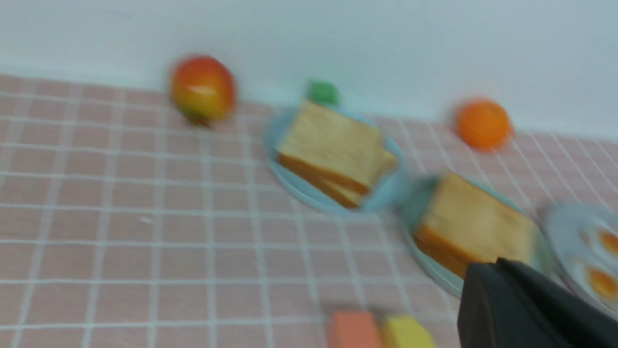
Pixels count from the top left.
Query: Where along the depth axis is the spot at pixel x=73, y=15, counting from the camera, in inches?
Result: About 20.1 in from the camera.
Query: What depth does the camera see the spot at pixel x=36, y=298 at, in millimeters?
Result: 367 mm or so.
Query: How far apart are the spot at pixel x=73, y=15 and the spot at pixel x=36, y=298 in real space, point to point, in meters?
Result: 0.310 m or so.
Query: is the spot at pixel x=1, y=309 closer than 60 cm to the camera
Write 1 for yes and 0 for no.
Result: 1
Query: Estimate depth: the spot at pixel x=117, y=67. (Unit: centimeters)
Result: It's 56.6 cm away.
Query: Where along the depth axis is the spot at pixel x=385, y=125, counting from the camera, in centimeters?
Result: The spot at pixel x=385, y=125 sits about 70.8 cm away.
